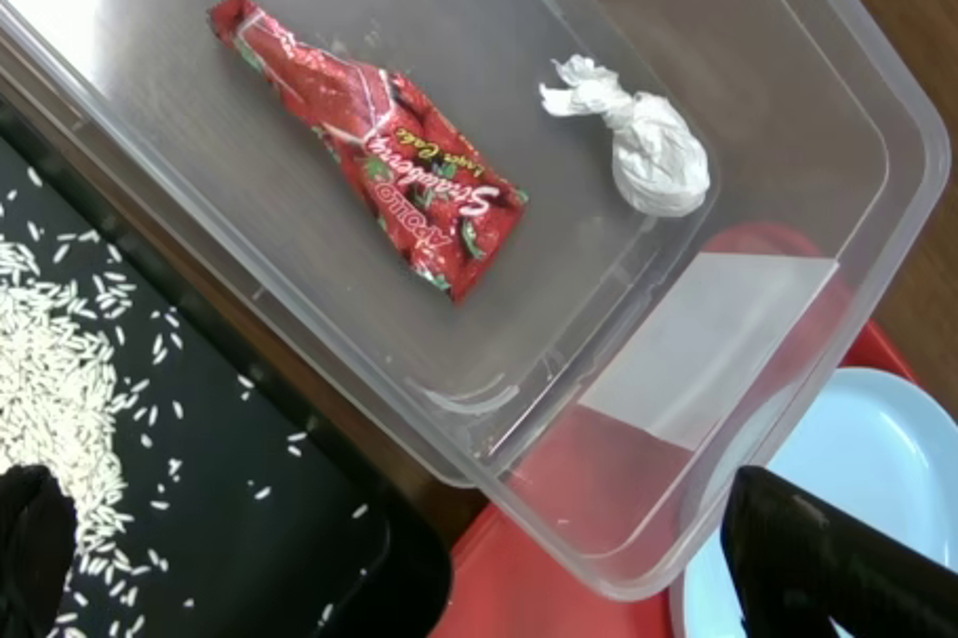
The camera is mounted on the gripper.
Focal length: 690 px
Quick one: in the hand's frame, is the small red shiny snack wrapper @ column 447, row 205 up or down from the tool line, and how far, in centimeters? 2.3 centimeters down
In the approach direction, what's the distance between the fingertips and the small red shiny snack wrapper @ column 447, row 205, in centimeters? 17.2 centimeters
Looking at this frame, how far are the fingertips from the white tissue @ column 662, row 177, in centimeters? 21.3 centimeters
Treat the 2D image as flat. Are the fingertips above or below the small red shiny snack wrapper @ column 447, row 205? below
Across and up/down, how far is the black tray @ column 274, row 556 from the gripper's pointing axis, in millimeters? 45 millimeters to the left, 133 millimeters down
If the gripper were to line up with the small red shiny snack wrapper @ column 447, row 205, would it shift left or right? right
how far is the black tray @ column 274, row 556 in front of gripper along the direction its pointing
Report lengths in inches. 4.1 inches
